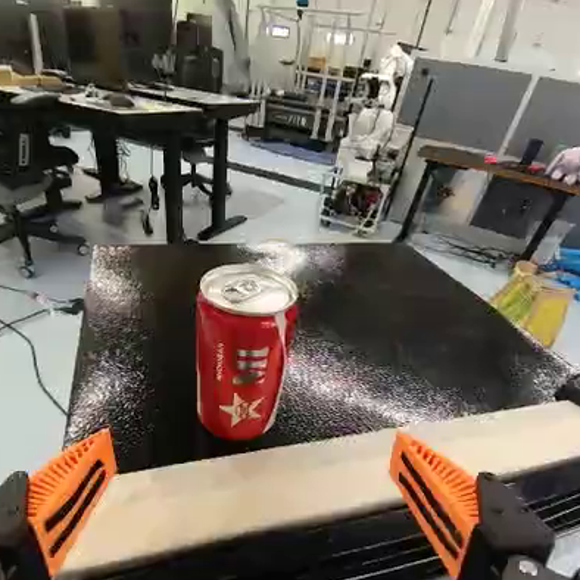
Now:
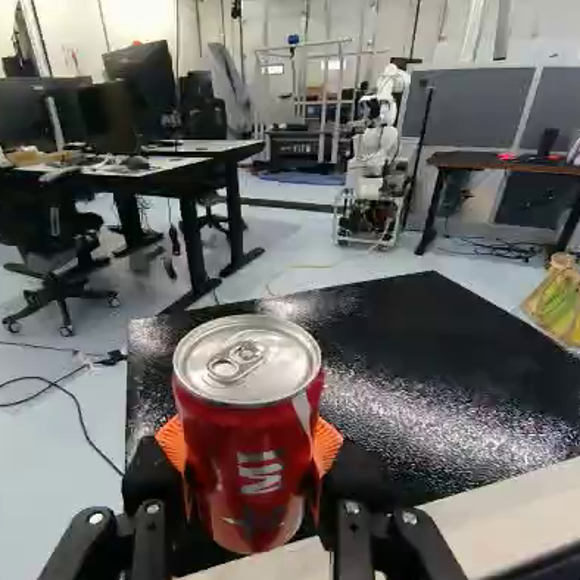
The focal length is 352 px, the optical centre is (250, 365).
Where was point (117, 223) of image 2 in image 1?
[93, 166]
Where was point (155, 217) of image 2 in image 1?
[135, 166]
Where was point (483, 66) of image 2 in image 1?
[484, 65]
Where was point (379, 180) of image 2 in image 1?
[368, 164]
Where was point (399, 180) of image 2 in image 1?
[388, 167]
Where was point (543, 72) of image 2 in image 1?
[539, 82]
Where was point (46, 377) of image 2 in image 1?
[0, 317]
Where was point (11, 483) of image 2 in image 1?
out of view
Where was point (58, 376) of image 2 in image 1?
[14, 317]
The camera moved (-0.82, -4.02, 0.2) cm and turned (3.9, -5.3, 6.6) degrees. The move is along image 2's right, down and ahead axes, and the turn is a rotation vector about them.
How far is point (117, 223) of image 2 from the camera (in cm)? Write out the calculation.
Match in image 1: (93, 166)
Lens distortion: small
With the camera's turn undone = (93, 166) rotated by (-3.9, 5.3, -6.6) degrees = (116, 219)
Parallax in y = 219 - 223 = -4 px, too small to triangulate
Depth by eye ≈ 374.8 cm
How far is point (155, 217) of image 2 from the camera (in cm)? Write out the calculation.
Match in image 1: (135, 166)
Lens distortion: small
With the camera's turn undone = (135, 166) rotated by (-3.9, 5.3, -6.6) degrees = (154, 213)
Parallax in y = 213 - 217 = -4 px, too small to triangulate
Depth by eye ≈ 392.1 cm
